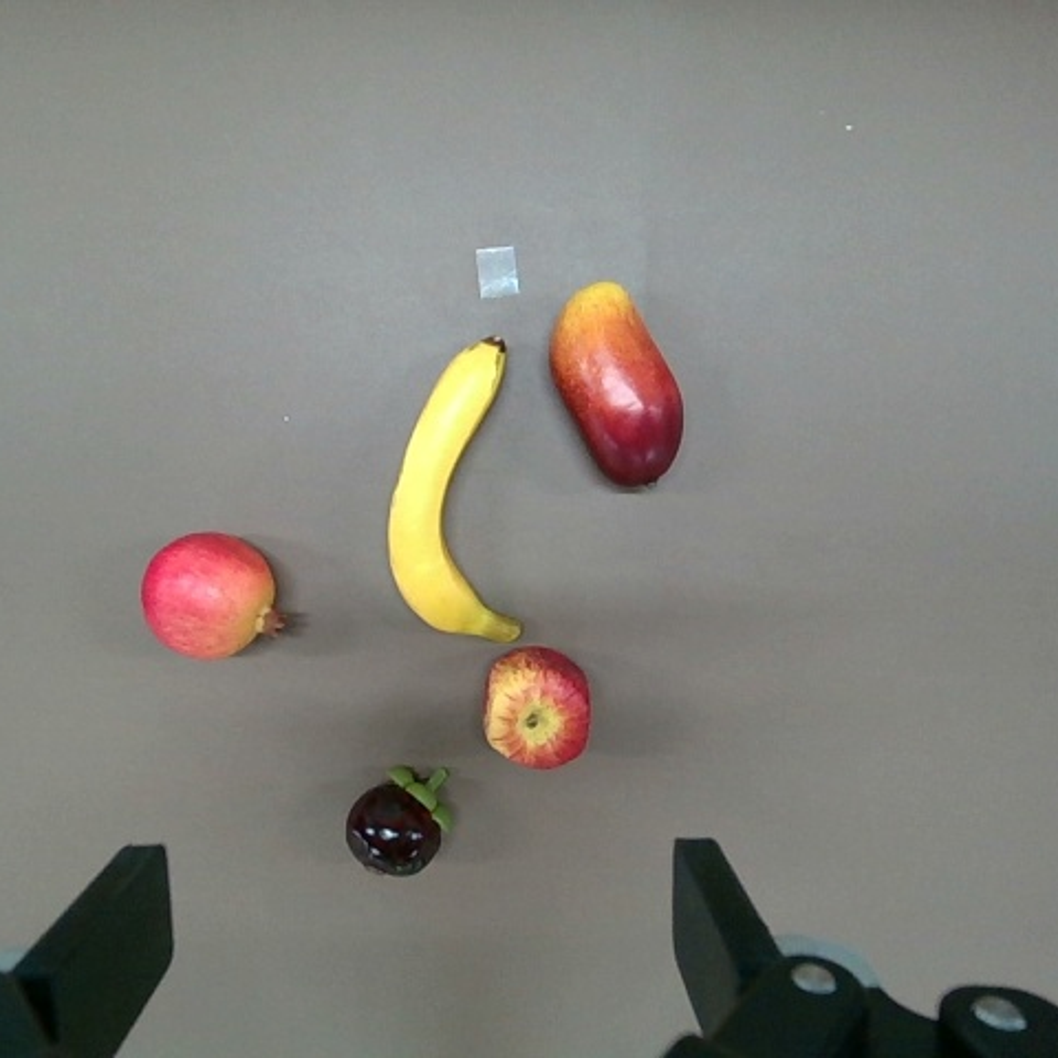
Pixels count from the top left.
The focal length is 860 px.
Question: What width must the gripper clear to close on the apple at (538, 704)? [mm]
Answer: 63 millimetres

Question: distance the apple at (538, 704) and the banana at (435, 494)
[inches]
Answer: 5.5 inches

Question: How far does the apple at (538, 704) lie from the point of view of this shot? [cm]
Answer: 50.9 centimetres

